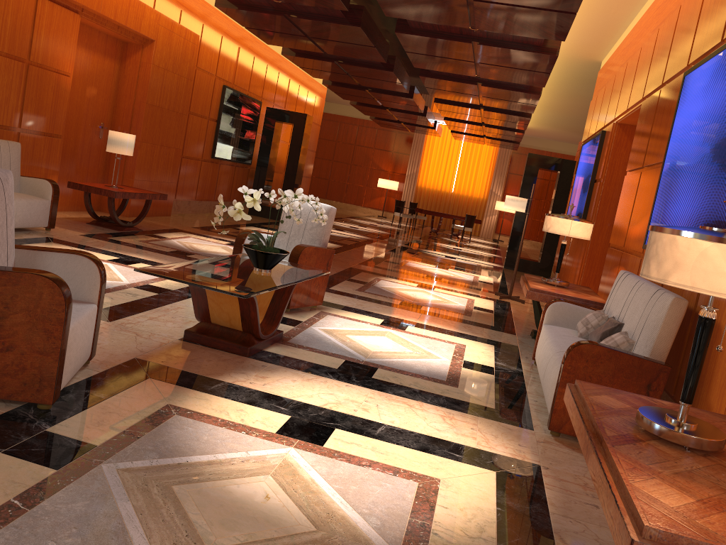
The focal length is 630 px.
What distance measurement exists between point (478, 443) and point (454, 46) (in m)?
6.53

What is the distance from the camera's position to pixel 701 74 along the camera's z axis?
15.0 feet

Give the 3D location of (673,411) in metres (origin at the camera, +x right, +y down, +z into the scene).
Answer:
(1.07, 0.57, 2.17)

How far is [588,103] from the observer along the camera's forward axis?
15.6 metres

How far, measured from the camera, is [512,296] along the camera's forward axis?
29.1ft

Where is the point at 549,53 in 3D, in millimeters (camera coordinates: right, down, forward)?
(2403, -2490, 8079)

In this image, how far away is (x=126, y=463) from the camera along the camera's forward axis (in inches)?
95.4

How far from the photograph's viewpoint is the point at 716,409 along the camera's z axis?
324 centimetres

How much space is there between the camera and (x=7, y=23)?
22.8 feet

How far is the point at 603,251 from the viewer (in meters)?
8.45

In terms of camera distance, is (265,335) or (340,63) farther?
(340,63)

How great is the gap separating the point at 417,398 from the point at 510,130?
13.8 metres

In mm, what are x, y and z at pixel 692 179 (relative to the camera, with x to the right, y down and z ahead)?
(2241, -459, 4275)

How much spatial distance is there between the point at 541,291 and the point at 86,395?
3.84 m

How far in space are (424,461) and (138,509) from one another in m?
1.34

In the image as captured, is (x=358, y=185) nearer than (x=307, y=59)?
No

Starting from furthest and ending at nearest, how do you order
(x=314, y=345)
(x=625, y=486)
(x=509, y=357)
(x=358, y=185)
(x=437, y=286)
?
1. (x=358, y=185)
2. (x=437, y=286)
3. (x=509, y=357)
4. (x=314, y=345)
5. (x=625, y=486)

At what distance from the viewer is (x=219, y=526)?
2129 millimetres

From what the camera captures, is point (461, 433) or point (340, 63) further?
point (340, 63)

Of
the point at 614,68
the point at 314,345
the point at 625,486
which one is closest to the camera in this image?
the point at 625,486

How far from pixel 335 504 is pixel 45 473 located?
3.47 feet

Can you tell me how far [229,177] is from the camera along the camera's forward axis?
1355 cm

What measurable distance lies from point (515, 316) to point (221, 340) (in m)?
4.49
